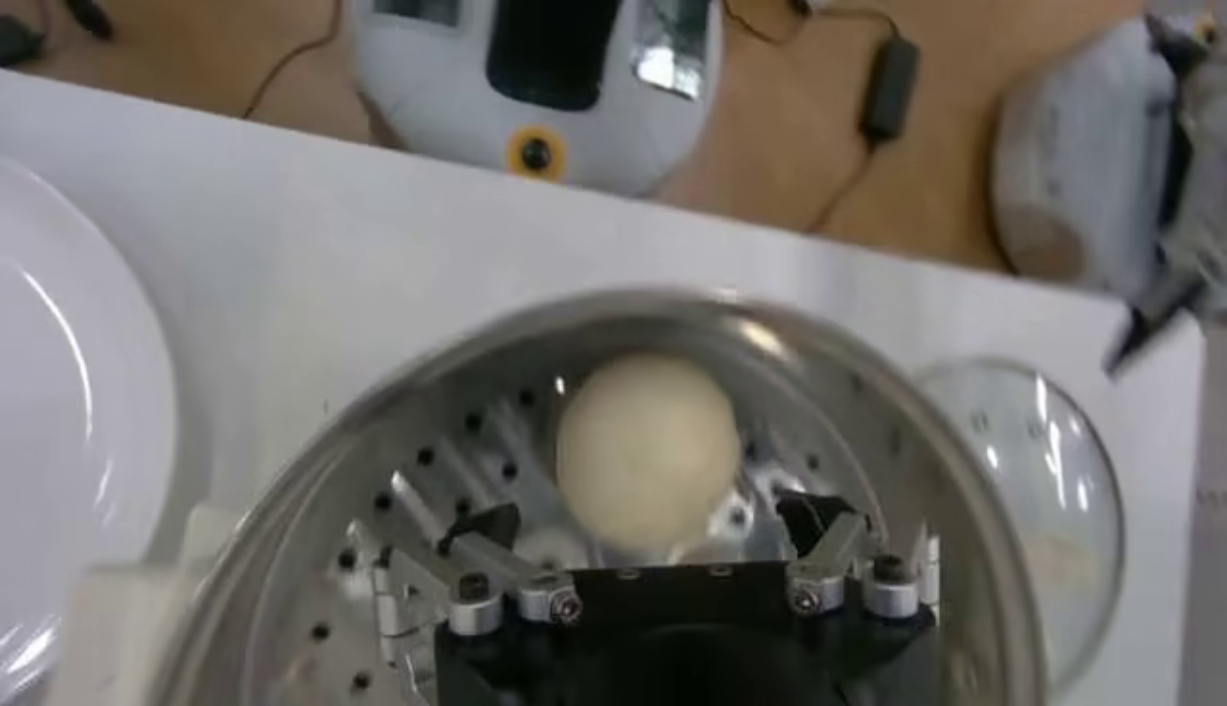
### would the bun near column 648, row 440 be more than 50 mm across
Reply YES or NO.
YES

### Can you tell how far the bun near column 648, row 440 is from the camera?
The camera is 0.22 m from the bun near column 648, row 440.

